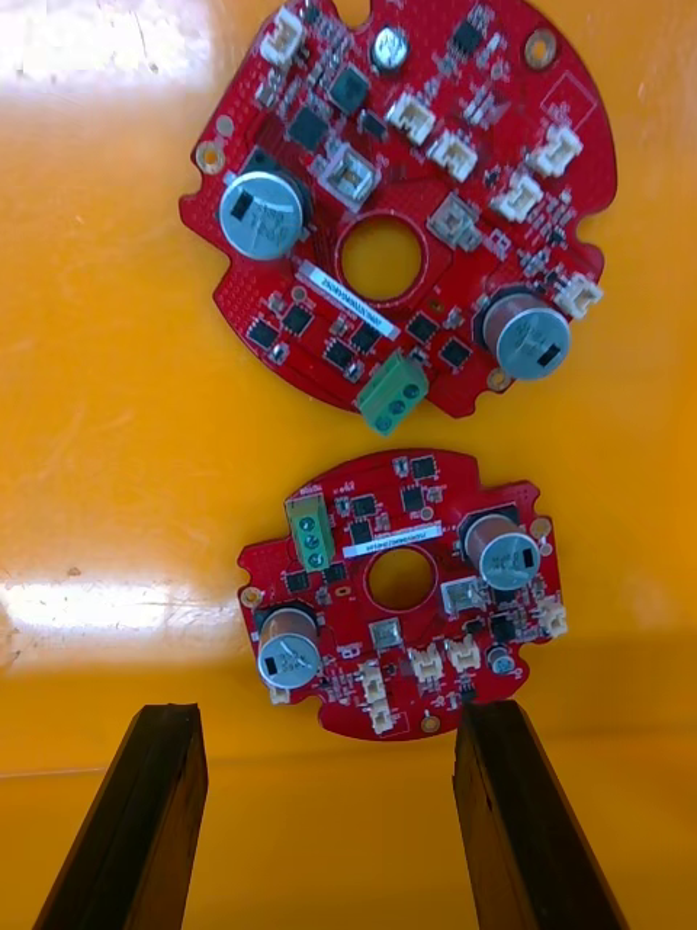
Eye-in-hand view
Q: Do you know how wide the circuit board located at <315, 608> is, in cm? Leave out the unit.
A: 9.1
